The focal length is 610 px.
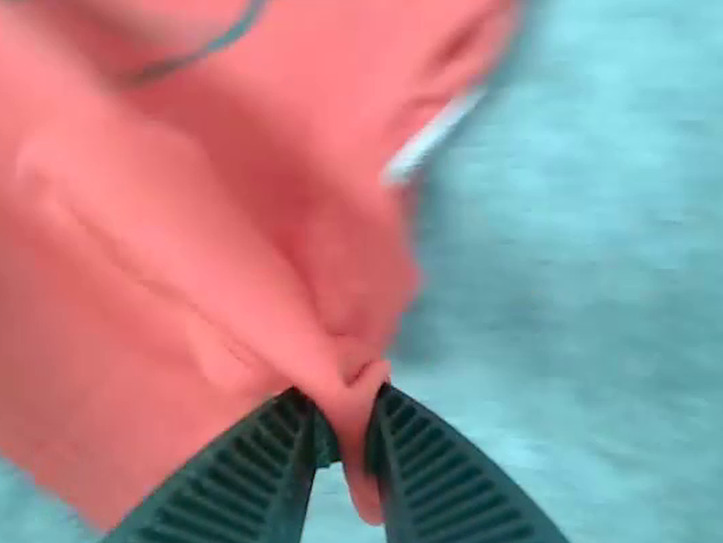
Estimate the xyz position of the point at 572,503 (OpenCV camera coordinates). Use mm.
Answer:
(72, 79, 203)

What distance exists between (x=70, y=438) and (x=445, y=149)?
0.486ft

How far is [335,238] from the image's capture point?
0.184m

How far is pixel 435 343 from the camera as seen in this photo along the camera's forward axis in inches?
7.84

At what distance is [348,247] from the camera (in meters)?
0.183

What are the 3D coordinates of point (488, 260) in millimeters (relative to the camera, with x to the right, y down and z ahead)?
(42, -4, 197)

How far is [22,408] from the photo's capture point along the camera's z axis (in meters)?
0.193

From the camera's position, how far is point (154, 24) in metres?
0.184

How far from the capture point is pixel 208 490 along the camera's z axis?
0.308 ft

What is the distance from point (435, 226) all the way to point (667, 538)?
0.134m

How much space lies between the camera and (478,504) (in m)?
0.091

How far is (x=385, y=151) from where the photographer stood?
183 mm

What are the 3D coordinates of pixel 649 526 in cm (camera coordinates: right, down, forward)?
(9.9, 8.7, 20.2)

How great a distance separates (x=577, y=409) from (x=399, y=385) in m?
0.060

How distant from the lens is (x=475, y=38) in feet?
0.596

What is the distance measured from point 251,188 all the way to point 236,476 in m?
0.104

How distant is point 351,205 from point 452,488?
0.104m

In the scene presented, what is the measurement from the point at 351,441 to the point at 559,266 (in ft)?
0.340
